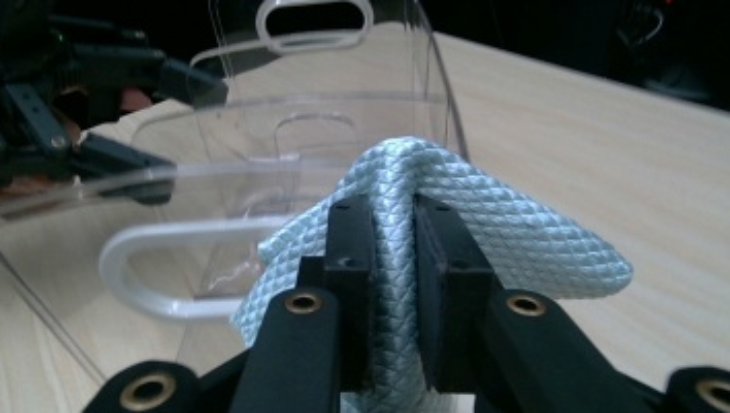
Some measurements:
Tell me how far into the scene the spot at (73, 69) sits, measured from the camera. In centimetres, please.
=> The camera is 22.5 centimetres from the spot at (73, 69).
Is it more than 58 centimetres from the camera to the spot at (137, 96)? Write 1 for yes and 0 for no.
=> 0
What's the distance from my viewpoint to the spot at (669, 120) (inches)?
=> Its depth is about 15.7 inches.
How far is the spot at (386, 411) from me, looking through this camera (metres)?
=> The camera is 0.081 metres from the spot at (386, 411).
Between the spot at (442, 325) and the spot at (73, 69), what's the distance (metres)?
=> It comes to 0.243 metres.
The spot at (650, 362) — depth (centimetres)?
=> Its depth is about 22.8 centimetres.
